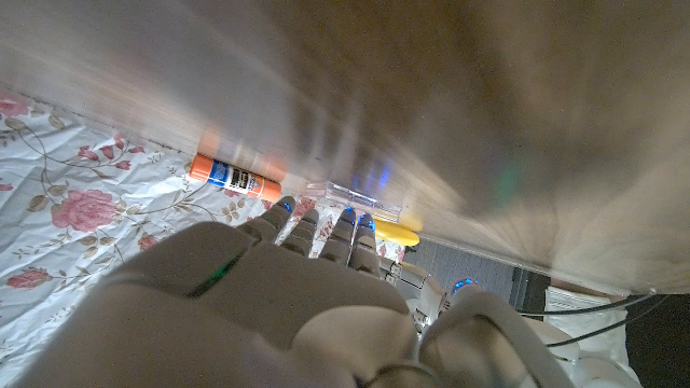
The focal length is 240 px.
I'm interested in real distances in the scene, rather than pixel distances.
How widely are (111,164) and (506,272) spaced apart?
2.111 m

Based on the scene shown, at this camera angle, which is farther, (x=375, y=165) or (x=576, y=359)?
(x=576, y=359)

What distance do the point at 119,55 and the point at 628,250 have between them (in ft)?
0.672

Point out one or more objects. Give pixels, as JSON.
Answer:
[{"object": "palette", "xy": [361, 194]}]

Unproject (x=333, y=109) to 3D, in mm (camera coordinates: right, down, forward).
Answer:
(-4, -21, 58)

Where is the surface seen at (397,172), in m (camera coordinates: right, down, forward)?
(0.019, -0.011, 0.097)

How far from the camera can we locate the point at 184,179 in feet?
1.868

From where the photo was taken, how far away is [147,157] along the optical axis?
517 mm

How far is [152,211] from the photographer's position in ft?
1.769

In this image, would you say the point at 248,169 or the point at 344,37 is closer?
the point at 344,37

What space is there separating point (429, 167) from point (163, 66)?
0.081 meters

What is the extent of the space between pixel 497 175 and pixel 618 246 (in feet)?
0.297

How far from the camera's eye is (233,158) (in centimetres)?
22.6

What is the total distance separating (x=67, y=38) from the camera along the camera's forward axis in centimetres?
6.6

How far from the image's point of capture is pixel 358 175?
0.408 ft

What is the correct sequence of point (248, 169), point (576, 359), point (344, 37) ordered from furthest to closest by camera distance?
point (576, 359) → point (248, 169) → point (344, 37)

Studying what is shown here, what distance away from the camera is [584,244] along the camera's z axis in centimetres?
12.3

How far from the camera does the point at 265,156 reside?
0.158 m
